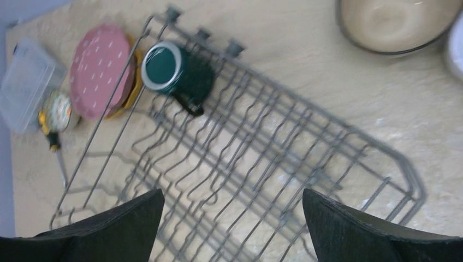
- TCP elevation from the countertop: 24.3cm
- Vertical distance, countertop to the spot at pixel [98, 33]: 3.1cm
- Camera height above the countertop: 37.9cm
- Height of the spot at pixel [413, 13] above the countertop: 1.6cm
